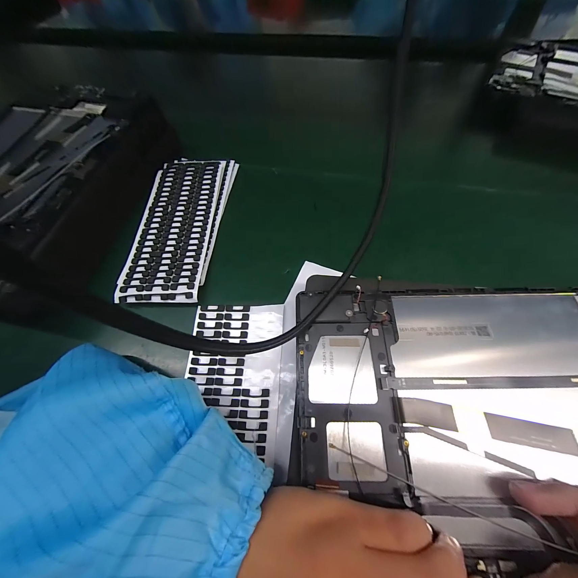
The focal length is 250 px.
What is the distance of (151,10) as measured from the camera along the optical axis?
100.6 centimetres

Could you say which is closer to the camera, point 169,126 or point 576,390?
point 576,390

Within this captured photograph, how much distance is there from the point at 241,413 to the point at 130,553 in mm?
88

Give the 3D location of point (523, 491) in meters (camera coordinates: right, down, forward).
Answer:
(0.112, 0.097, 0.119)

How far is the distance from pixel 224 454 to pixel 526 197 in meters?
0.354

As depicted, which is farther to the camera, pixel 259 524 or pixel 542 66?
pixel 542 66

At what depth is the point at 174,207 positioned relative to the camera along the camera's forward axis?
0.810ft

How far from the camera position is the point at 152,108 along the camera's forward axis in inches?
10.53

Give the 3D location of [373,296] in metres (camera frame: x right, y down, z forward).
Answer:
(0.060, 0.006, 0.177)

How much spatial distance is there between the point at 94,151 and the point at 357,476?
1.047 feet

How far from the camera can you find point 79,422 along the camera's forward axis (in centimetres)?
11.6

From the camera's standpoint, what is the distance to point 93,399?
120 mm

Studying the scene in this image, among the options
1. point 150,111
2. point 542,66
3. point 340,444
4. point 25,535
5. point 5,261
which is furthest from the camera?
point 542,66

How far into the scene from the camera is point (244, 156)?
0.999 ft

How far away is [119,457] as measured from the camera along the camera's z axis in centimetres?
11.5

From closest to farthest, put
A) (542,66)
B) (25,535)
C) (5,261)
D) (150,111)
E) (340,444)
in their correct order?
(25,535), (340,444), (5,261), (150,111), (542,66)

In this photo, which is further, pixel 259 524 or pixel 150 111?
pixel 150 111

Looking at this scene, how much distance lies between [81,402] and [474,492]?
0.203 m

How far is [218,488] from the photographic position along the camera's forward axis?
0.359 ft

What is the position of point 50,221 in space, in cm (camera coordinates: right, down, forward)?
(-18.4, -5.2, 19.2)

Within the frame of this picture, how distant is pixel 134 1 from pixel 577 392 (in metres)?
1.646

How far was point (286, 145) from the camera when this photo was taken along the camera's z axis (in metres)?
0.319

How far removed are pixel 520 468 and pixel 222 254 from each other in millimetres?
248
